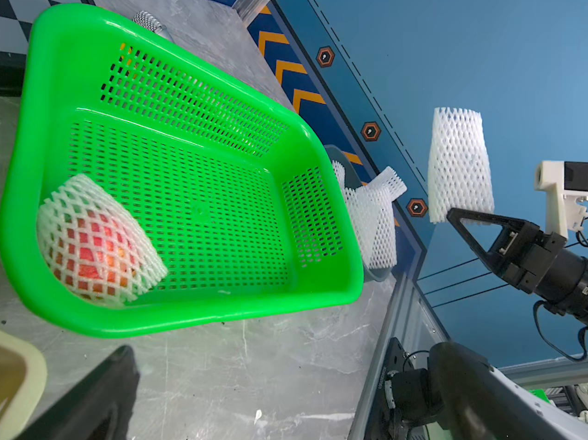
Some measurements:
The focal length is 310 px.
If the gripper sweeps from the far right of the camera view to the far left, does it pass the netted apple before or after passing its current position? After
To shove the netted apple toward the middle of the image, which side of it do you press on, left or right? Left
